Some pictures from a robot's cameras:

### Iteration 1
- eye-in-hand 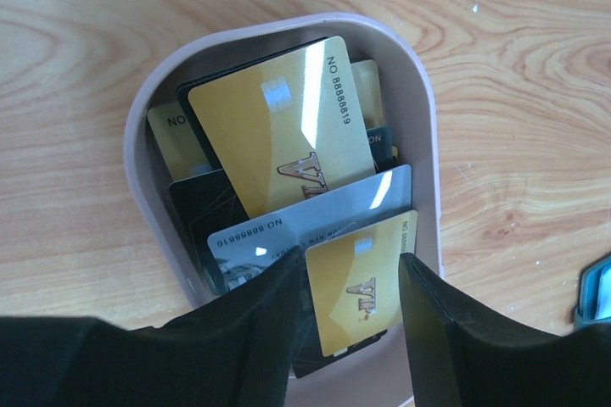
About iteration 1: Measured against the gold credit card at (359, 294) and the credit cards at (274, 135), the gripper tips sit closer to the gold credit card.

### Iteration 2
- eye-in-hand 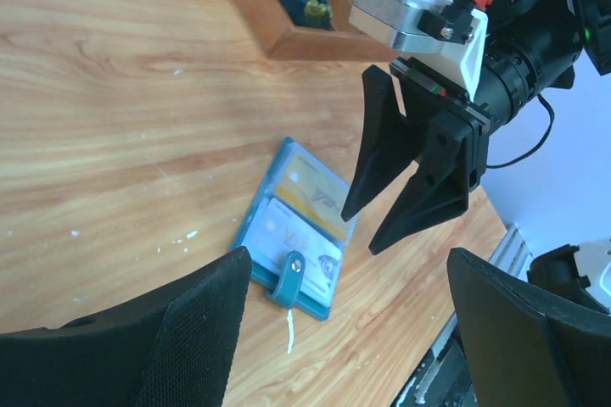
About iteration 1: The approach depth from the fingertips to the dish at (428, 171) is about 22 millimeters.
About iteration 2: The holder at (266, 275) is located 156 millimeters from the end effector's fingertips.
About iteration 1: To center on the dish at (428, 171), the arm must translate right.
